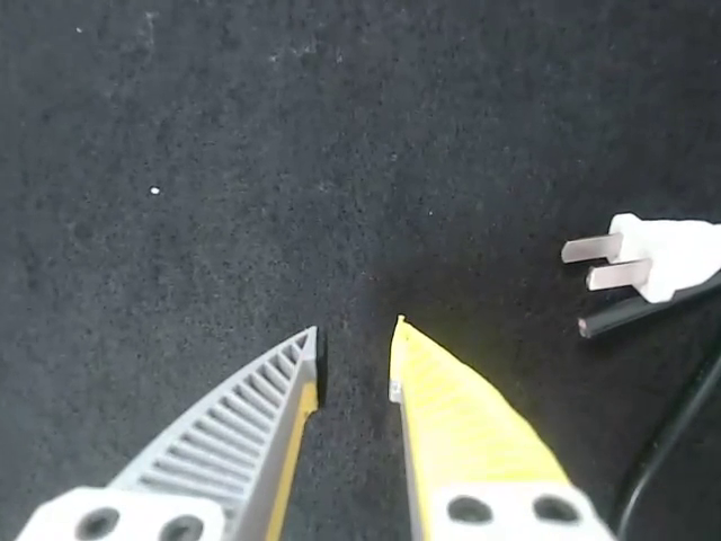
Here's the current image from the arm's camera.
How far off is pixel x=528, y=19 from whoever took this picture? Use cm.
Around 13.6cm
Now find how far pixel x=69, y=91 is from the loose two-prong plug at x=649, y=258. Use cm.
Around 16.1cm
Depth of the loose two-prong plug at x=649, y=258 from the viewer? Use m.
Around 0.122m
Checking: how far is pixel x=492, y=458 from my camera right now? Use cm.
Around 8.6cm
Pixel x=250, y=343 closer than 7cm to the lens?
No
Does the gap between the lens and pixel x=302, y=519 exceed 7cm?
Yes
